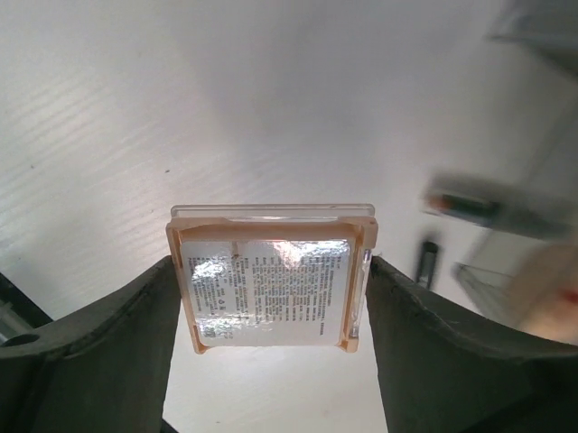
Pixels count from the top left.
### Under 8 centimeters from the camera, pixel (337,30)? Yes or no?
no

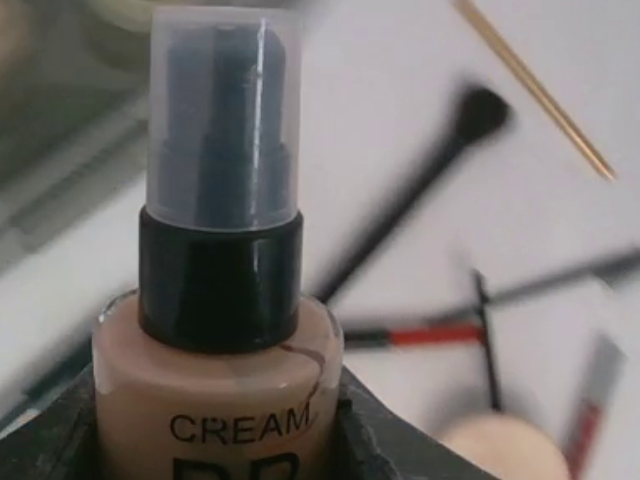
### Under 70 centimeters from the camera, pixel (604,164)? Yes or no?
yes

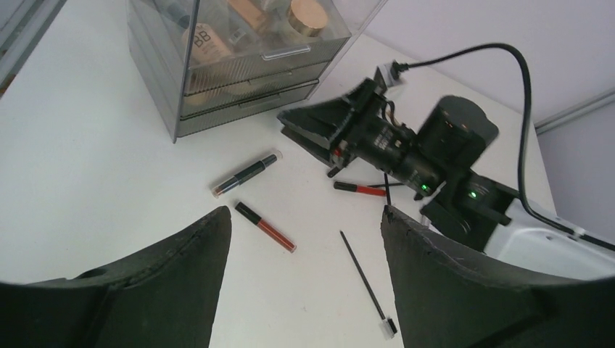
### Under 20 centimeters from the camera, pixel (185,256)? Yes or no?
yes

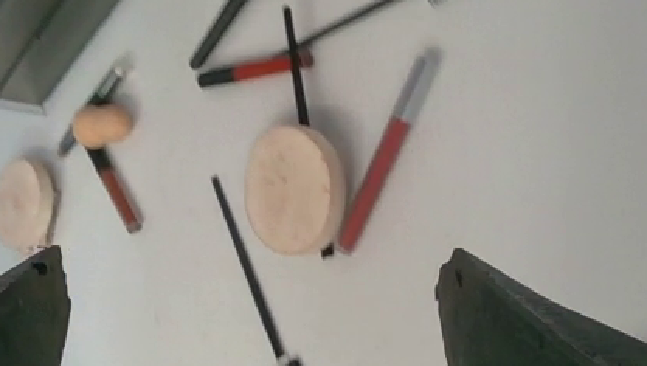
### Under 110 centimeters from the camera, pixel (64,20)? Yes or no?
yes

